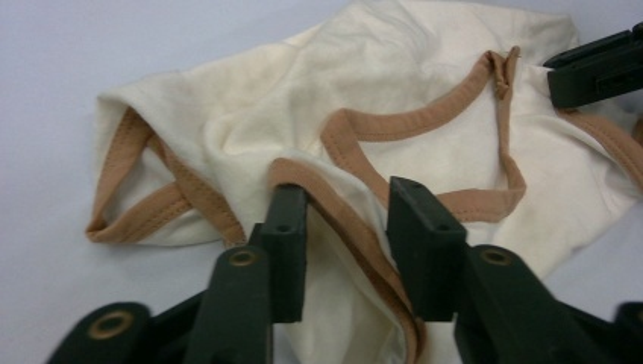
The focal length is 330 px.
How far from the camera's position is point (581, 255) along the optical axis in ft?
0.52

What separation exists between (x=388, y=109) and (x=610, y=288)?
134 millimetres

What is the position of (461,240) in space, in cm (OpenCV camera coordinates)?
(3.1, 1.3, 7.2)

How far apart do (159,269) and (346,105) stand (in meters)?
0.10

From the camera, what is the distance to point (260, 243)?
0.08 meters

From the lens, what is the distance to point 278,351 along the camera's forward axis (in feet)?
0.33

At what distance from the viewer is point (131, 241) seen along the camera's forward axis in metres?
0.12

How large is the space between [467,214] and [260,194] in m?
0.09

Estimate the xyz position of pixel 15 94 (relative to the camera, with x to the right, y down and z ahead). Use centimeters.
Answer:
(-13.4, -3.8, 14.3)

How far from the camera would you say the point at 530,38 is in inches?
7.52

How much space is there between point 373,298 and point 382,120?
7.5cm

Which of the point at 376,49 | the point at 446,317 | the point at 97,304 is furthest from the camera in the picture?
the point at 376,49

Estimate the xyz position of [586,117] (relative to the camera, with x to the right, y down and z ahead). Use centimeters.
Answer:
(14.6, -3.6, 17.9)

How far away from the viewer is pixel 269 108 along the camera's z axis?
0.11m

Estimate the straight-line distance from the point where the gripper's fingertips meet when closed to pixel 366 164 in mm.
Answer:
22

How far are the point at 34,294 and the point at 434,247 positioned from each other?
132 mm

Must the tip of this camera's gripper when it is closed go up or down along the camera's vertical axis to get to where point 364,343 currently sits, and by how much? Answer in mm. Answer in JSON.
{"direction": "down", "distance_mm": 42}

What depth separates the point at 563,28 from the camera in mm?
202

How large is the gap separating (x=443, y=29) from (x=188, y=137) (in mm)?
149

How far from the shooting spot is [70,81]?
0.495 ft

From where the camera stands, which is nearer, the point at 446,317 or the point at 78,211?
the point at 446,317

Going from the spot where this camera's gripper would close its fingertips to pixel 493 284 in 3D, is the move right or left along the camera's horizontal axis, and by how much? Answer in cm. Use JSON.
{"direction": "right", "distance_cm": 2.2}

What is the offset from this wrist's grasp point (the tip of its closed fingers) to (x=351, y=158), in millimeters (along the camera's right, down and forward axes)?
(2, -17, 12)

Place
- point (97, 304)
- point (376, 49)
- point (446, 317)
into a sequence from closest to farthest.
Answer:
1. point (446, 317)
2. point (97, 304)
3. point (376, 49)

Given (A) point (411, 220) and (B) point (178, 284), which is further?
(B) point (178, 284)

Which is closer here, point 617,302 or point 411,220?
point 411,220

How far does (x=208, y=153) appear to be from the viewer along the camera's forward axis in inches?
3.96
